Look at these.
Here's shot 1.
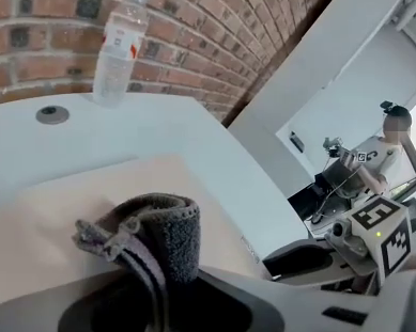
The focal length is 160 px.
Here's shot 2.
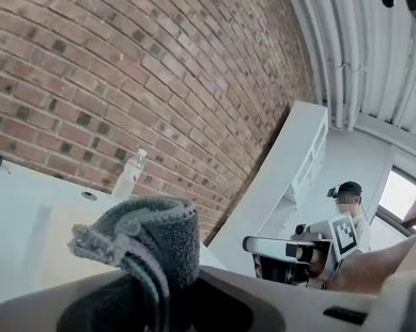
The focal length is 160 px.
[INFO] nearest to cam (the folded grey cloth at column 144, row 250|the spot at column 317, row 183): folded grey cloth at column 144, row 250
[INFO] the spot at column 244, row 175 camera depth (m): 1.288
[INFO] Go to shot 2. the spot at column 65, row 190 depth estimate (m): 0.384
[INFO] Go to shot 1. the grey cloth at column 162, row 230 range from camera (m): 0.070
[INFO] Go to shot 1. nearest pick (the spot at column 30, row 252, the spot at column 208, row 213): spot at column 30, row 252
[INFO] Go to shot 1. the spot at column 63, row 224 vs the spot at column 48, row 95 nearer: spot at column 63, row 224
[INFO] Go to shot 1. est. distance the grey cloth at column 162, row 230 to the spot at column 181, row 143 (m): 0.296
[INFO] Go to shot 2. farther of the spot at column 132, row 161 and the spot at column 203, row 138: spot at column 203, row 138
